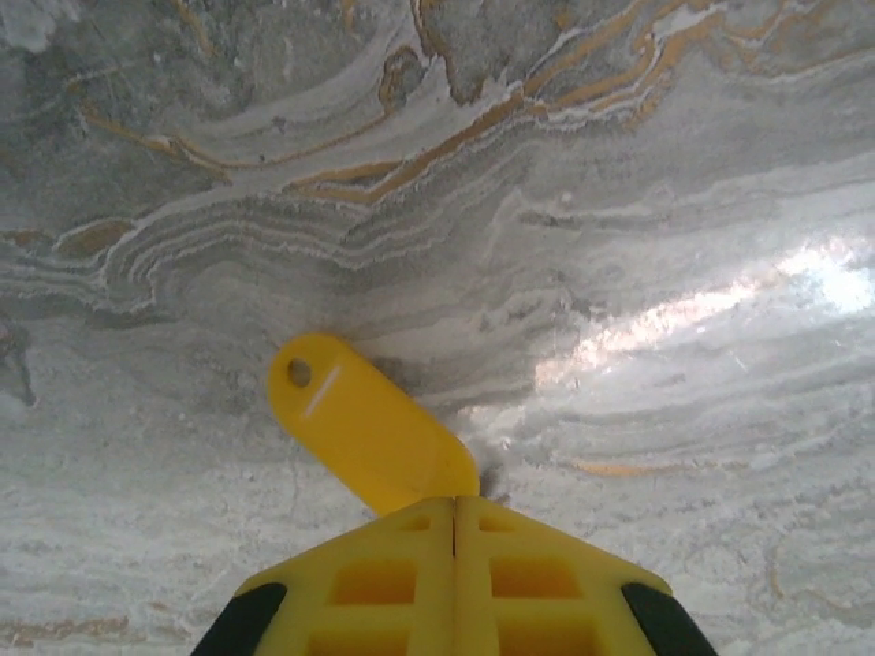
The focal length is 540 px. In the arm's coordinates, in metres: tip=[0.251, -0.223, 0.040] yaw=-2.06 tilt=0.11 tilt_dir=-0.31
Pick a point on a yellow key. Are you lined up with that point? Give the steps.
Yellow key: at (390, 451)
Where the gripper would land: (453, 468)
Offset right in the image ≈ -0.013 m
Offset up in the image ≈ 0.007 m
Image right, in the arm's axes = (cos(yaw), sin(yaw)) = (cos(-2.06), sin(-2.06)) = (-0.470, -0.883)
Image up, in the arm's axes = (-sin(yaw), cos(yaw)) = (0.883, -0.470)
Move = offset right × image right + offset up × image up = -0.013 × (-0.470, -0.883) + 0.007 × (0.883, -0.470) = (0.012, 0.008) m
Target = tip + move = (0.251, -0.223) + (0.012, 0.008) = (0.263, -0.215) m
Distance to move = √(0.012² + 0.008²) = 0.014 m
Lined up (within 0.02 m)? 0.014 < 0.02, so yes
